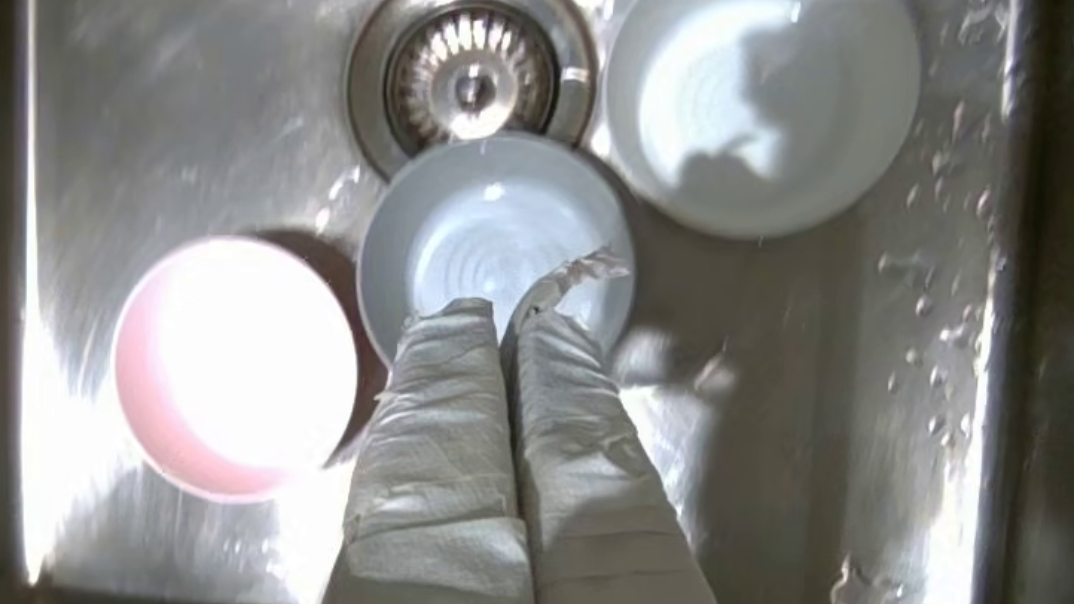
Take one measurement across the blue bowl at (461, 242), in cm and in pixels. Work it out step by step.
Physical span ≈ 12.1 cm
Edge pixels: (357, 268), (620, 204)
Span in the image = √((620 − 357)² + (268 − 204)²) = 271 px
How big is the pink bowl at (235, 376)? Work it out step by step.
Physical span ≈ 12.8 cm
Edge pixels: (235, 237), (235, 502)
Span in the image = 502 − 237 = 265 px
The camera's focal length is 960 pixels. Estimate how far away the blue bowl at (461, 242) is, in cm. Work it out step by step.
Depth = focal length × physical span ÷ span in the image = 960 × 12.1 ÷ 271 = 42.9 cm
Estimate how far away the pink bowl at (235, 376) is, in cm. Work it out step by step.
Depth = focal length × physical span ÷ span in the image = 960 × 12.8 ÷ 265 = 46.4 cm
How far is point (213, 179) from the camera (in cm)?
48.6
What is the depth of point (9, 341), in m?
0.516
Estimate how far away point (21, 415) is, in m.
0.519
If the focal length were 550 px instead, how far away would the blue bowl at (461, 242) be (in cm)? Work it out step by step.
Depth = focal length × physical span ÷ span in the image = 550 × 12.1 ÷ 271 = 24.6 cm
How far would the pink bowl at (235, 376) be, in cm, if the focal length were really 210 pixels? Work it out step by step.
Depth = focal length × physical span ÷ span in the image = 210 × 12.8 ÷ 265 = 10.1 cm
